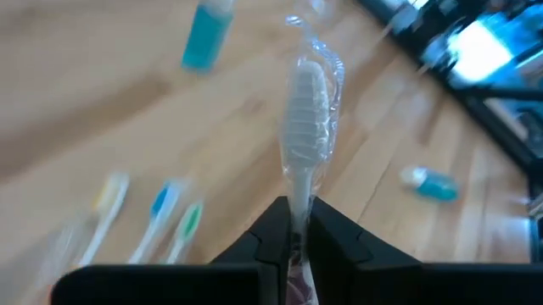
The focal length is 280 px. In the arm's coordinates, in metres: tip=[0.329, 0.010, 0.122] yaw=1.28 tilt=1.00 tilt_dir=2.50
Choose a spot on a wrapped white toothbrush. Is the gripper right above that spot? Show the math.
Wrapped white toothbrush: at (303, 127)
Where the gripper would land: (207, 262)
Offset right in the image: about -0.016 m (measured in the arm's xy plane; from this camera angle, the point appears right of the landing spot)
Offset up in the image: about 0.010 m
Image right, in the arm's axes = (cos(yaw), sin(yaw)) = (cos(1.28), sin(1.28)) = (0.287, 0.958)
Image up, in the arm's axes = (-sin(yaw), cos(yaw)) = (-0.958, 0.287)
Move = offset right * image right + offset up * image up = -0.016 * (0.287, 0.958) + 0.010 * (-0.958, 0.287) = (-0.014, -0.012) m
Target = tip + move = (0.329, 0.010) + (-0.014, -0.012) = (0.315, -0.002) m
Distance to move = sqrt((-0.014)^2 + (-0.012)^2) = 0.018 m
Lined up (within 0.02 m)? 0.018 < 0.02, so yes
